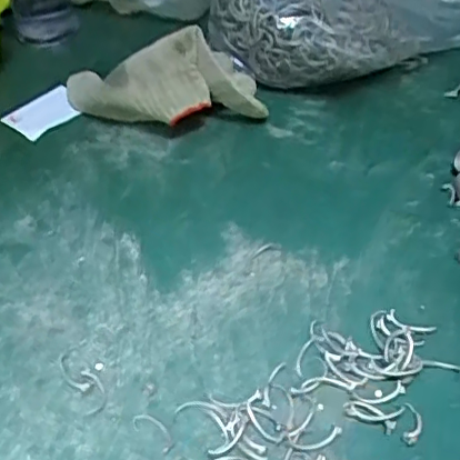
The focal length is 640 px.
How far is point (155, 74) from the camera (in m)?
0.532
